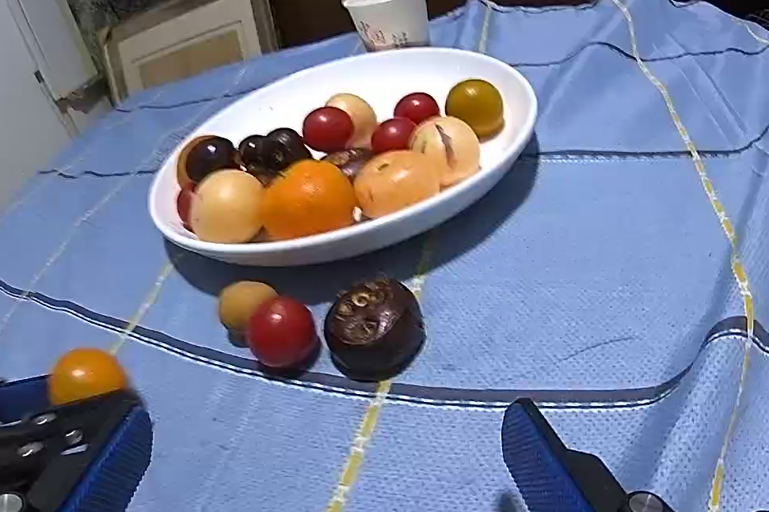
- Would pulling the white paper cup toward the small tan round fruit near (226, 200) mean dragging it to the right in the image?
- no
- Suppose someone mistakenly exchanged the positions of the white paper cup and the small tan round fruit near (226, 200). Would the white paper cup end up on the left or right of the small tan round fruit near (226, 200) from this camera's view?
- left
